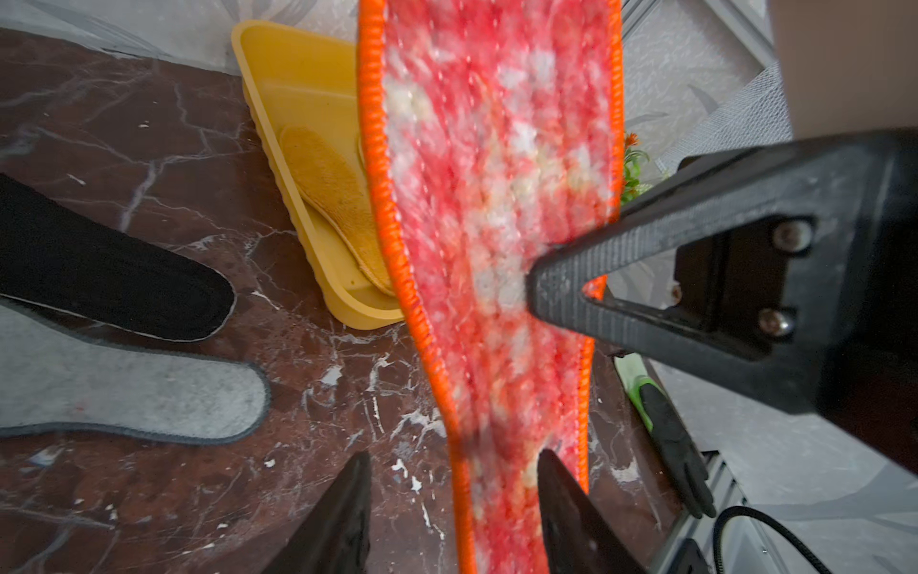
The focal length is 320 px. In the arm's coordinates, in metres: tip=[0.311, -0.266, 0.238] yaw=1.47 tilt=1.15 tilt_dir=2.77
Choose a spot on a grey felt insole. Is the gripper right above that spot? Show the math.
Grey felt insole: pixel (74, 383)
Going straight down, the gripper lands at: (457, 467)
Gap right in the picture ≈ -0.164 m
Gap up in the picture ≈ 0.059 m
Picture right, in the arm's axes = (cos(yaw), sin(yaw)) = (cos(1.47), sin(1.47)) = (0.101, 0.995)
Picture up, in the arm's axes = (-sin(yaw), cos(yaw)) = (-0.995, 0.101)
Move = gap right × picture right + gap up × picture up = -0.164 × (0.101, 0.995) + 0.059 × (-0.995, 0.101) = (-0.075, -0.157) m
Goal = tip + move = (0.311, -0.266) + (-0.075, -0.157) = (0.236, -0.423) m
Distance to move = √((-0.075)² + (-0.157)²) = 0.174 m
Lined up (within 0.02 m)? 0.174 ≥ 0.02, so no
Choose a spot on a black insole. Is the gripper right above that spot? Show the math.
Black insole: pixel (74, 268)
Going straight down, the gripper lands at: (457, 467)
Gap right in the picture ≈ -0.198 m
Gap up in the picture ≈ 0.132 m
Picture right, in the arm's axes = (cos(yaw), sin(yaw)) = (cos(1.47), sin(1.47)) = (0.101, 0.995)
Picture up, in the arm's axes = (-sin(yaw), cos(yaw)) = (-0.995, 0.101)
Move = gap right × picture right + gap up × picture up = -0.198 × (0.101, 0.995) + 0.132 × (-0.995, 0.101) = (-0.151, -0.184) m
Goal = tip + move = (0.311, -0.266) + (-0.151, -0.184) = (0.160, -0.450) m
Distance to move = √((-0.151)² + (-0.184)²) = 0.238 m
Lined up (within 0.02 m)? 0.238 ≥ 0.02, so no
